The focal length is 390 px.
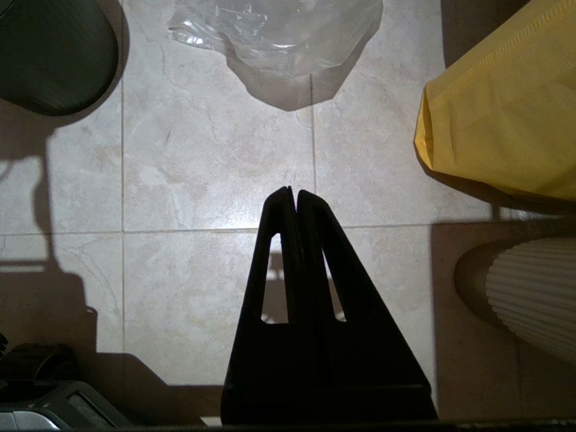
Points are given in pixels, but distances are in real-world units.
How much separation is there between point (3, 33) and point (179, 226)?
322 millimetres

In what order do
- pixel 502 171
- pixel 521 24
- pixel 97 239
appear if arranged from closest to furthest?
pixel 521 24, pixel 502 171, pixel 97 239

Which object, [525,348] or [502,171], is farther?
[525,348]

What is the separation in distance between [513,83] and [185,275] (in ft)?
1.604

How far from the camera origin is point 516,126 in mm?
430

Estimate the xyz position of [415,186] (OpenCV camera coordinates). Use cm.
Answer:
(19.5, -4.5, 61.5)

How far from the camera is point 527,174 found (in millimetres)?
461

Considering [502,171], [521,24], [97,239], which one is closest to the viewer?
[521,24]

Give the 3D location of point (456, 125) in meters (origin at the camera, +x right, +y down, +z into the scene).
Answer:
(0.214, -0.116, 0.511)

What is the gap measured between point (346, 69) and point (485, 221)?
1.049 feet

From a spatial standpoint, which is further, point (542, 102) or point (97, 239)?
point (97, 239)

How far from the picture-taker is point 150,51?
2.006 ft

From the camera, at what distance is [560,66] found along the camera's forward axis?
35.8cm

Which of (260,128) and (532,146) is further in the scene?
(260,128)

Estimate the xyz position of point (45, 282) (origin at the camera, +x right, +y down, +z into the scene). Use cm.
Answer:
(-38.3, 10.5, 58.8)

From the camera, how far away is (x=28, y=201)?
1.942ft

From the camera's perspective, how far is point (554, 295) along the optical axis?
41.1cm

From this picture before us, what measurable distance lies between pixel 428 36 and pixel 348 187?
26.4 centimetres

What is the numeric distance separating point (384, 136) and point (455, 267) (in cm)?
23.1

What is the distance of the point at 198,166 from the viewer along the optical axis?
60.5cm

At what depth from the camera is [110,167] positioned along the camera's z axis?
0.599 meters

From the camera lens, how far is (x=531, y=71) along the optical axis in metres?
0.386

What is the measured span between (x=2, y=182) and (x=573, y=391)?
3.099 feet
